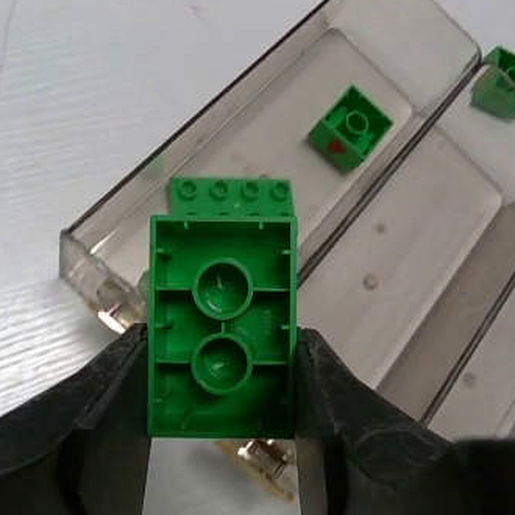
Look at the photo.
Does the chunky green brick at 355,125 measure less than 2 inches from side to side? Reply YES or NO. YES
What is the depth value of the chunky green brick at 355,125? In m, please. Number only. 0.334
